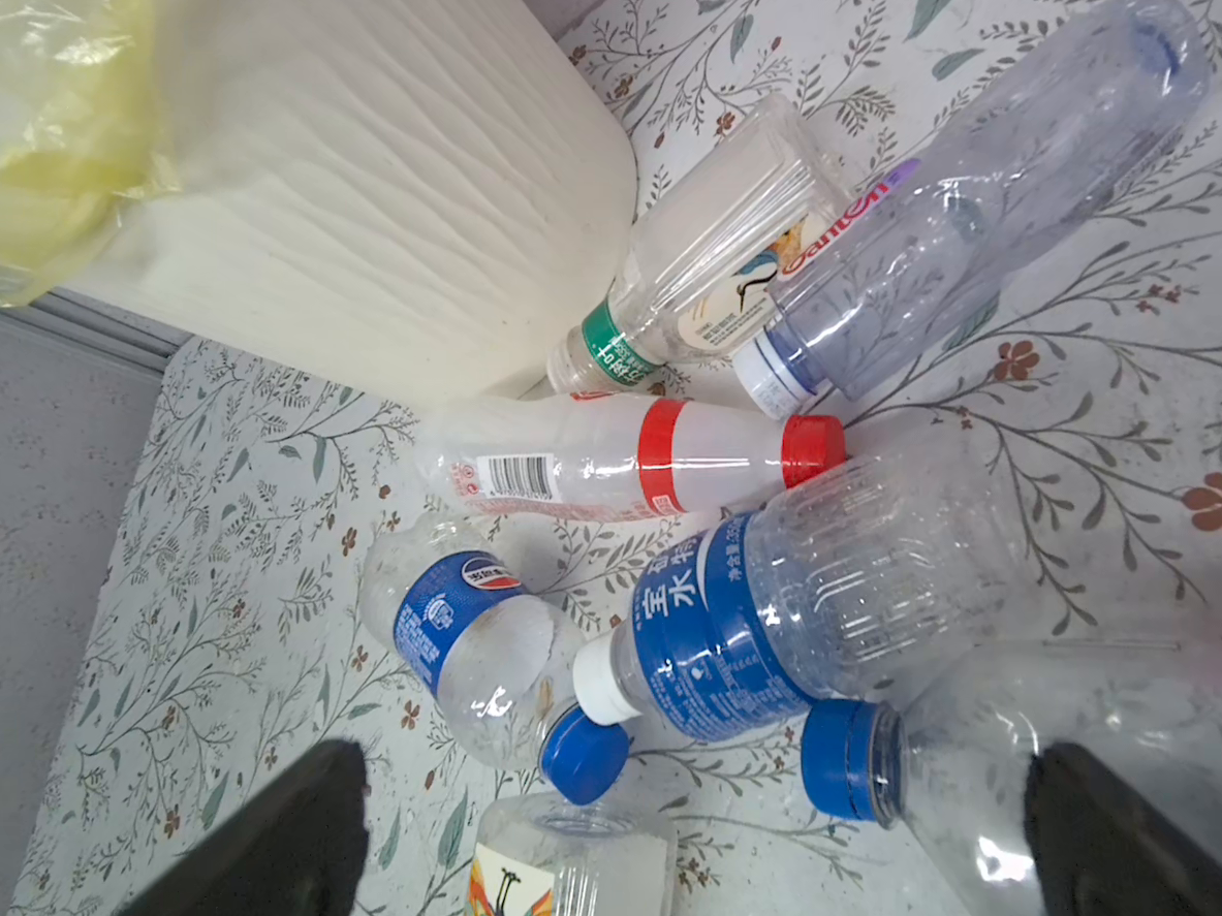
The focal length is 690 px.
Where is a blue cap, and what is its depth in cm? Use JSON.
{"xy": [588, 751], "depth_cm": 25.7}
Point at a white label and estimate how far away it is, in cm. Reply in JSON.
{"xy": [519, 471], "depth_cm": 30.2}
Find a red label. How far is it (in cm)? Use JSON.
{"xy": [657, 433], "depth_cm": 27.8}
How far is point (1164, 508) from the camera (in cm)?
21.4
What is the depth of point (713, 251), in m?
0.281
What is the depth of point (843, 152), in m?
0.337
